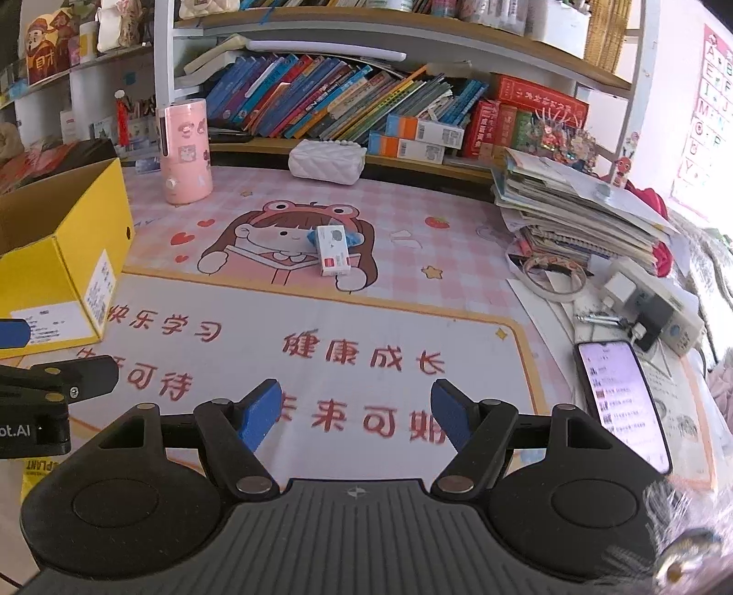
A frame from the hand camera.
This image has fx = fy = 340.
Input: Tell me if pixel column 596, row 448 is farther away than pixel column 336, row 386. Return a boolean.
Output: false
Input: Estimate how far the lit phone at column 620, row 402 lies from pixel column 326, row 149 in the physical scene. Give it in inches.
Output: approx. 21.9 in
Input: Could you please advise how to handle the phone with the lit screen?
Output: Gently, without pressing on the screen
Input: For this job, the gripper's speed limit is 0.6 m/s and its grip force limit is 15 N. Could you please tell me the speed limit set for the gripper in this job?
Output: The gripper's speed limit is 0.6 m/s.
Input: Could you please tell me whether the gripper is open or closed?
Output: It is open
Input: For this image, determine the depth of pixel column 326, row 149. Give it in inches.
Output: approx. 21.5 in
Input: In this image, which is closer: the lit phone at column 620, row 402 or pixel column 266, row 194?
Output: the lit phone at column 620, row 402
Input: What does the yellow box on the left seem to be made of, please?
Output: It seems to be made of cardboard.
